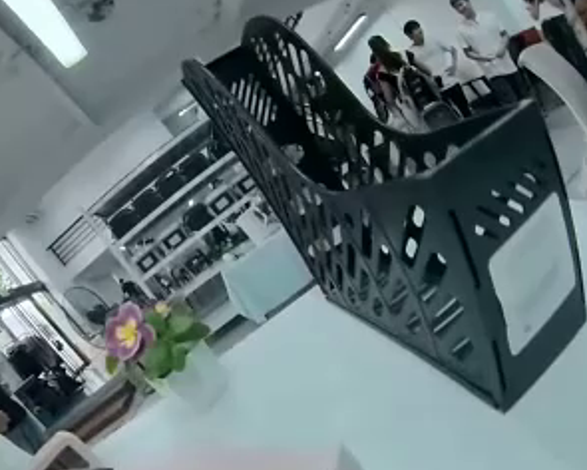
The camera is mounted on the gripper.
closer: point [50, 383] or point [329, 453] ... point [329, 453]
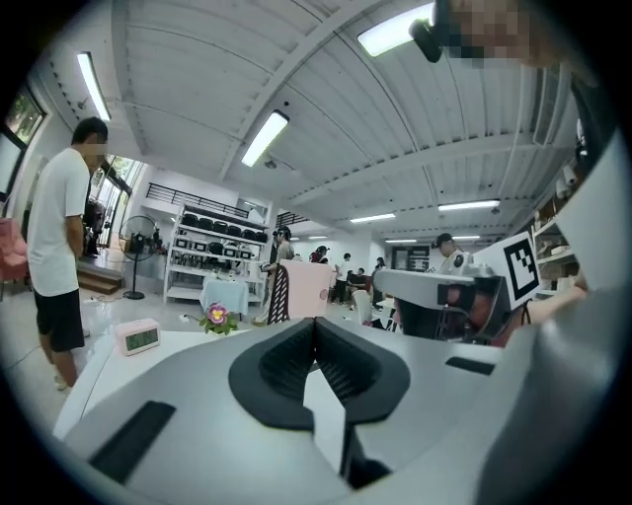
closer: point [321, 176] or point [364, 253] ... point [321, 176]
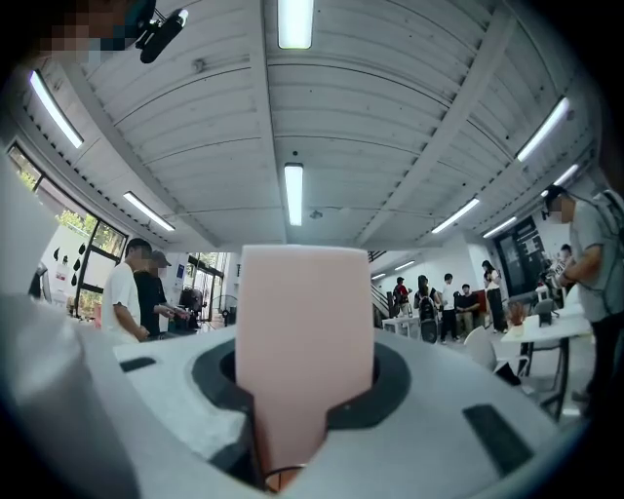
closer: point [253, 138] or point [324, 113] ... point [324, 113]
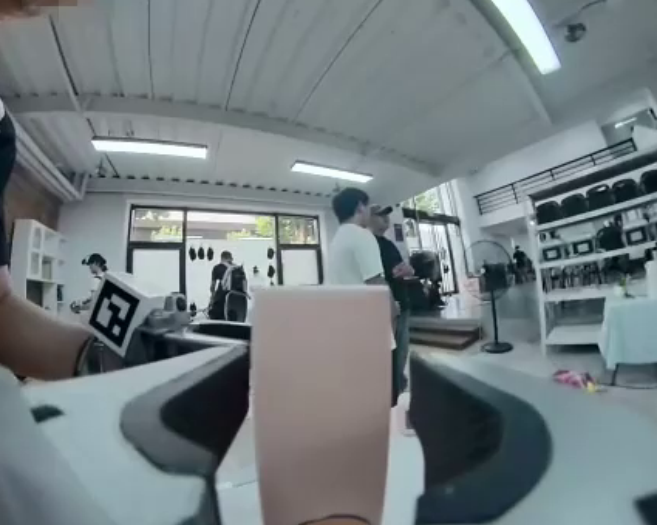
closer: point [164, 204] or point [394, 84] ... point [394, 84]
